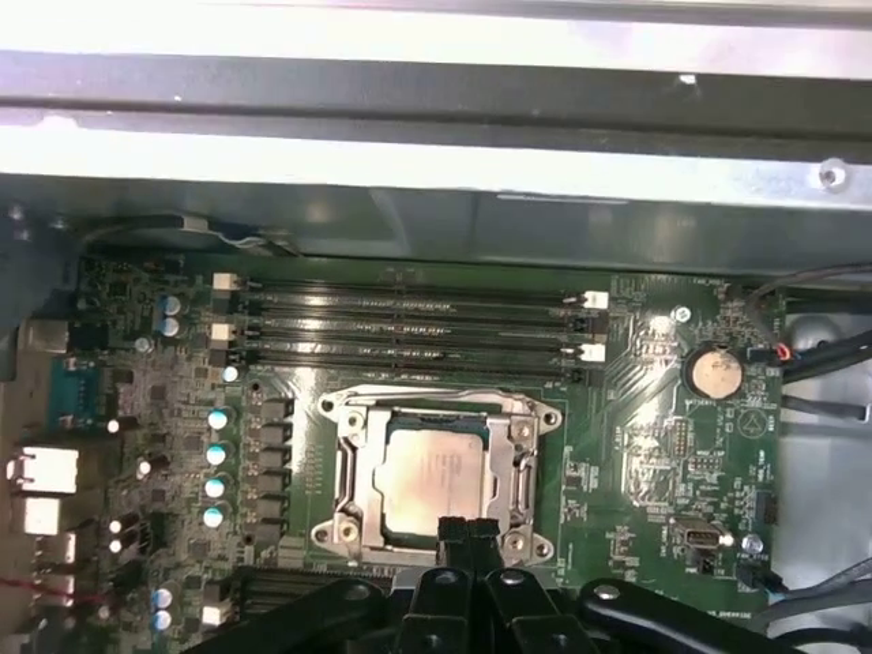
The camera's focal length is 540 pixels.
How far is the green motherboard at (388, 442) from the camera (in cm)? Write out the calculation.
Physical size ≈ 28.0 cm
Edges: (121, 456), (776, 423)
Size in pixels = √((776 - 121)² + (456 - 423)²) = 656 px
Distance = focal length × physical size / size in pixels = 540 × 28.0 / 656 = 23.0 cm
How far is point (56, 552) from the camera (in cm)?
21.8
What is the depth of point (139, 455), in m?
0.232
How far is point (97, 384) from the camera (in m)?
0.232
